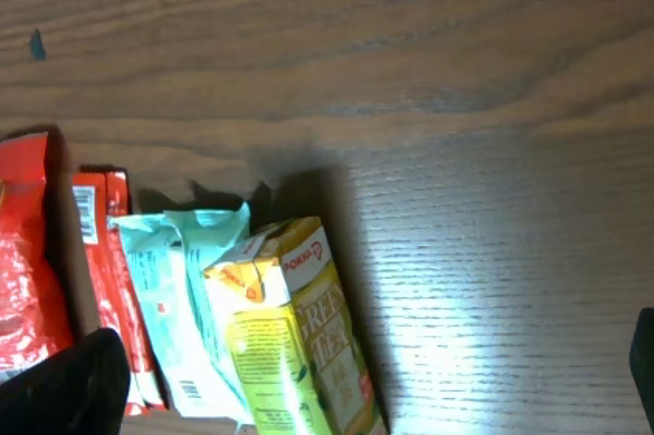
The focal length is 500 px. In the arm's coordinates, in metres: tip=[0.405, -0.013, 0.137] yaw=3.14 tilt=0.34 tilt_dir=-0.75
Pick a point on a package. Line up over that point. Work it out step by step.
Package: at (282, 313)
Spot straight below the gripper: (447, 194)
Error right in the picture ≈ -0.061 m
Error up in the picture ≈ -0.044 m
Picture right, in the arm's axes = (cos(yaw), sin(yaw)) = (cos(3.14), sin(3.14)) = (-1.000, 0.002)
Picture up, in the arm's axes = (-sin(yaw), cos(yaw)) = (-0.002, -1.000)
Move = error right · picture right + error up · picture up = -0.061 · (-1.000, 0.002) + (-0.044) · (-0.002, -1.000) = (0.061, 0.044) m
Target = tip + move = (0.405, -0.013) + (0.061, 0.044) = (0.466, 0.031) m
Distance to move = √(0.061² + 0.044²) = 0.075 m
Lined up to begin with (within 0.02 m)? 0.075 ≥ 0.02, so no
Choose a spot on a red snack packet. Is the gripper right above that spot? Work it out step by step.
Red snack packet: at (99, 189)
Spot straight below the gripper: (447, 194)
Error right in the picture ≈ -0.192 m
Error up in the picture ≈ -0.009 m
Picture right, in the arm's axes = (cos(yaw), sin(yaw)) = (cos(3.14), sin(3.14)) = (-1.000, 0.002)
Picture up, in the arm's axes = (-sin(yaw), cos(yaw)) = (-0.002, -1.000)
Move = error right · picture right + error up · picture up = -0.192 · (-1.000, 0.002) + (-0.009) · (-0.002, -1.000) = (0.192, 0.009) m
Target = tip + move = (0.405, -0.013) + (0.192, 0.009) = (0.597, -0.004) m
Distance to move = √(0.192² + 0.009²) = 0.192 m
Lined up (within 0.02 m)? 0.192 ≥ 0.02, so no
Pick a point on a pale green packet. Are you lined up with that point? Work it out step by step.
Pale green packet: at (175, 242)
Spot straight below the gripper: (447, 194)
Error right in the picture ≈ -0.132 m
Error up in the picture ≈ -0.028 m
Picture right, in the arm's axes = (cos(yaw), sin(yaw)) = (cos(3.14), sin(3.14)) = (-1.000, 0.002)
Picture up, in the arm's axes = (-sin(yaw), cos(yaw)) = (-0.002, -1.000)
Move = error right · picture right + error up · picture up = -0.132 · (-1.000, 0.002) + (-0.028) · (-0.002, -1.000) = (0.132, 0.028) m
Target = tip + move = (0.405, -0.013) + (0.132, 0.028) = (0.537, 0.015) m
Distance to move = √(0.132² + 0.028²) = 0.135 m
Lined up (within 0.02 m)? 0.135 ≥ 0.02, so no
